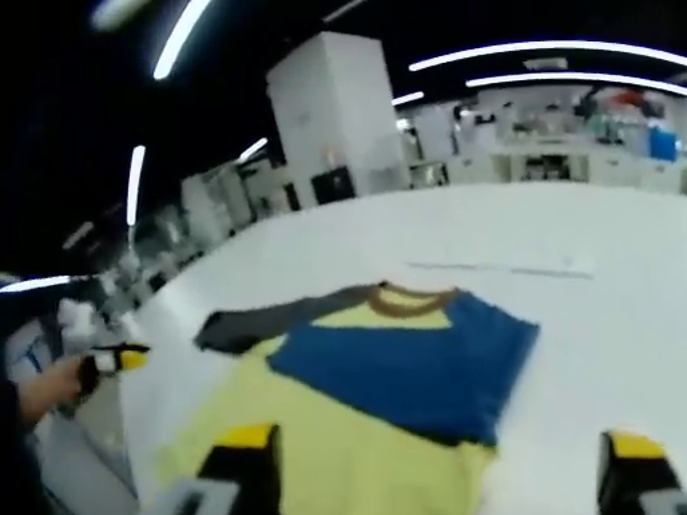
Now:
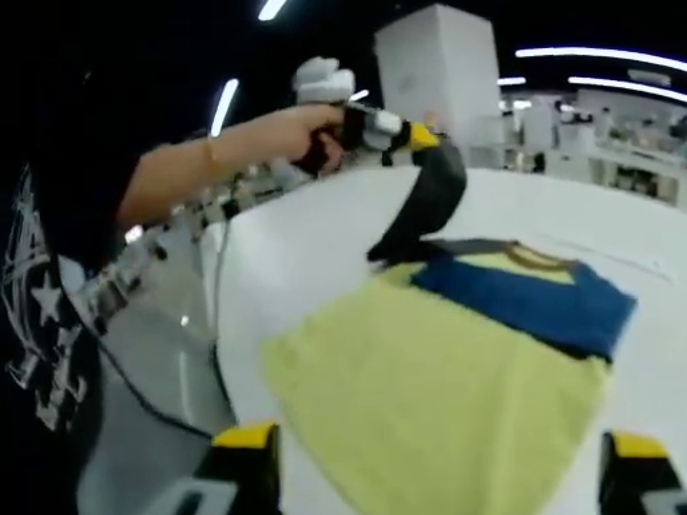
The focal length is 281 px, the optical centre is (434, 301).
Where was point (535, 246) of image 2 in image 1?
[407, 283]
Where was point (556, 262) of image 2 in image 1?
[430, 299]
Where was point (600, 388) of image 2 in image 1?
[478, 483]
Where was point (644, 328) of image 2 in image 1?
[553, 366]
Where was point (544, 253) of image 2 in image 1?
[416, 290]
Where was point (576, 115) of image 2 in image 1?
[478, 118]
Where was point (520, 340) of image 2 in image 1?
[373, 429]
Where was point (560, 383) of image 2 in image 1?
[422, 486]
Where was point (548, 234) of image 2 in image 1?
[428, 261]
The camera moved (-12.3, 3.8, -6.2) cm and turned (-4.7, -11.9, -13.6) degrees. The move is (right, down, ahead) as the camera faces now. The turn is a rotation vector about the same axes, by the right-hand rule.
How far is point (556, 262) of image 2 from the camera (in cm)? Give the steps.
Match in image 1: (430, 299)
Lens distortion: too large to triangulate
Depth by eye: about 42.5 cm
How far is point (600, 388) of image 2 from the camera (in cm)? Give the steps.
Match in image 1: (478, 483)
Lens distortion: too large to triangulate
Depth by eye: about 22.7 cm
